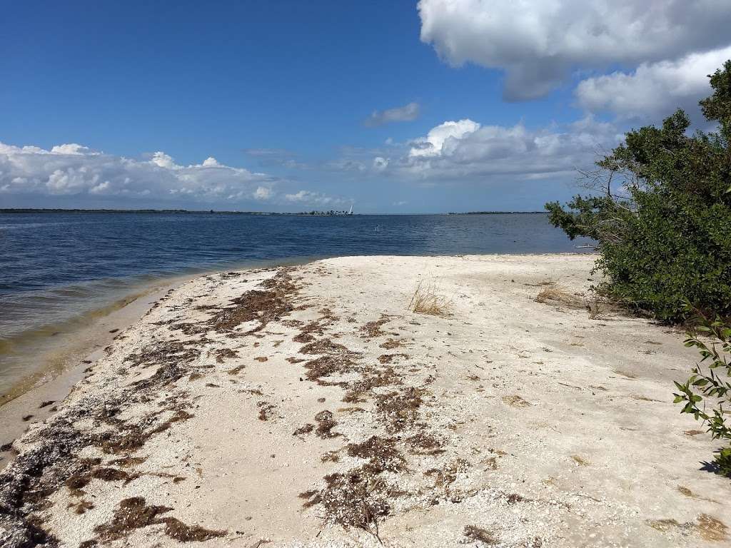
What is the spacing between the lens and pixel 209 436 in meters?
4.49

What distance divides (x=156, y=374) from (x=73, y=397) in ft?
3.63

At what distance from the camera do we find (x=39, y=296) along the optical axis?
42.8 feet

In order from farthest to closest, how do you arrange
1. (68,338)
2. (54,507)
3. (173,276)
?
(173,276)
(68,338)
(54,507)

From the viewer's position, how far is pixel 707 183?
26.1 ft

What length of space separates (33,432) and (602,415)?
22.0 feet

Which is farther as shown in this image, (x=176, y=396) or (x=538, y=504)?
(x=176, y=396)

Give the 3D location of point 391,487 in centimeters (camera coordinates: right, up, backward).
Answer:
(22, -181, -345)

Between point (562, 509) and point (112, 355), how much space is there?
7903 mm

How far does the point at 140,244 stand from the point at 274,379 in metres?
30.9

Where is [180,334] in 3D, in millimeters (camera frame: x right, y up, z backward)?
(-3890, -1267, -8531)

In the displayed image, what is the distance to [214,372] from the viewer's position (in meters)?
6.27

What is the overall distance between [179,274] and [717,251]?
18546 mm

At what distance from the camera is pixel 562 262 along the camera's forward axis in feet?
61.4

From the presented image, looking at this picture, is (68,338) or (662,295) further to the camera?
(68,338)

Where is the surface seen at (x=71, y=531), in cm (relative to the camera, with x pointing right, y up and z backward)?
(-234, -205, -324)

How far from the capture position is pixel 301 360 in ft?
21.2

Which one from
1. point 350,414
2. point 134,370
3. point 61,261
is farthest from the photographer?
point 61,261

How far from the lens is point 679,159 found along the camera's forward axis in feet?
29.2

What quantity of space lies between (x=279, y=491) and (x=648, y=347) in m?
6.52

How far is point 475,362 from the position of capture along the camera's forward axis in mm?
6105

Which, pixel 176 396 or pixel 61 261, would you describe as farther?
pixel 61 261

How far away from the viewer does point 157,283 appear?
53.1ft
